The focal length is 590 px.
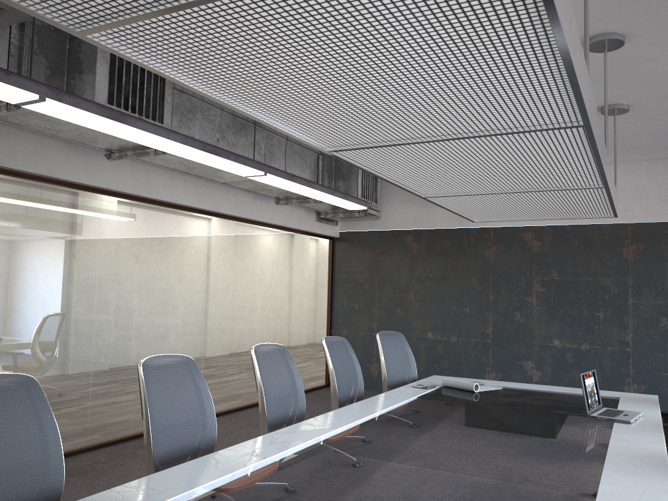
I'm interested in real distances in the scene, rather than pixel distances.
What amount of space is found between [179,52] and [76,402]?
4307mm

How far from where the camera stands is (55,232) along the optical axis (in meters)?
5.16

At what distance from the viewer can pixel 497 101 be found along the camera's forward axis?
7.93 feet

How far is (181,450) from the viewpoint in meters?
2.94

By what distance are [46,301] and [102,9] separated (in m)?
3.99

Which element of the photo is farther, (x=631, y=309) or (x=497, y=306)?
(x=497, y=306)

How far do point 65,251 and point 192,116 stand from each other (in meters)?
1.65

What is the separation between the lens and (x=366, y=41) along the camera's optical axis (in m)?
1.87

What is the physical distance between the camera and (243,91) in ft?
7.77

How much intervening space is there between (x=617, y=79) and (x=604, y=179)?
1.57 metres

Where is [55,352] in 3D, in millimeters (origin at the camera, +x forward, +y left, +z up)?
(5149, 2436, -896)

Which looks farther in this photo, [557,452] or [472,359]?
[472,359]

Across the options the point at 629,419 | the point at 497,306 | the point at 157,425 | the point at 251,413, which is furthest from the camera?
the point at 497,306

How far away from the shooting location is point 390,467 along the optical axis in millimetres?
2608

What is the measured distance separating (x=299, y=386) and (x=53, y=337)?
98.1 inches

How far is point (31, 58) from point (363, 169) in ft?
6.38

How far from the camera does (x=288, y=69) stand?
213cm

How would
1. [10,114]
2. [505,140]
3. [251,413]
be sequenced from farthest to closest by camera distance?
1. [251,413]
2. [10,114]
3. [505,140]

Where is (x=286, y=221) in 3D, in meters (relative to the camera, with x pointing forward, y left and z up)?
(8.27, 0.67, 0.42)

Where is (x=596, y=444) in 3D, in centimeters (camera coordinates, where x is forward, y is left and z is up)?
(312, -140, -103)

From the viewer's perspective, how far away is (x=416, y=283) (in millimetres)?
9021

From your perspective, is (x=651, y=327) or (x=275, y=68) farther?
(x=651, y=327)

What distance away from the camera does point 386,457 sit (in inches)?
109
